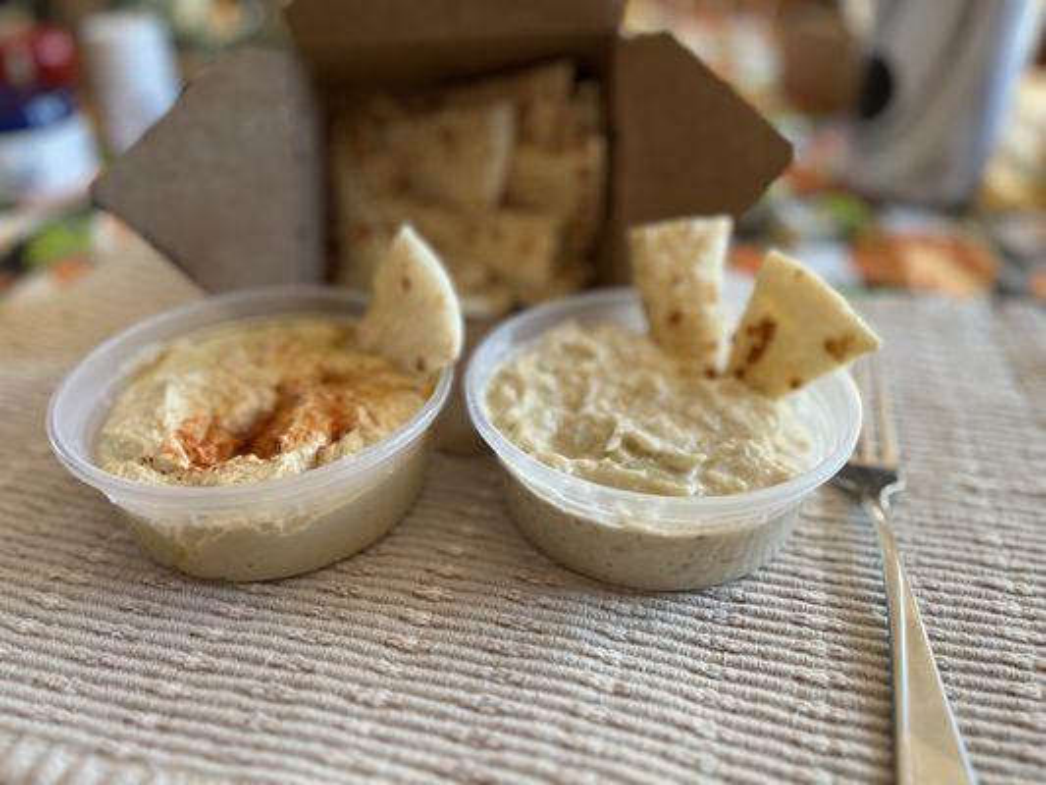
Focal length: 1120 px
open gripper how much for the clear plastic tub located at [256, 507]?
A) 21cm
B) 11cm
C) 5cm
B) 11cm
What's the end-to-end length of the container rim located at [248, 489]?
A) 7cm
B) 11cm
B) 11cm
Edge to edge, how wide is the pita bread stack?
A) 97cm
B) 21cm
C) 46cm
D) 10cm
D) 10cm
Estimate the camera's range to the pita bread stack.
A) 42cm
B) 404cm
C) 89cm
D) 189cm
A) 42cm
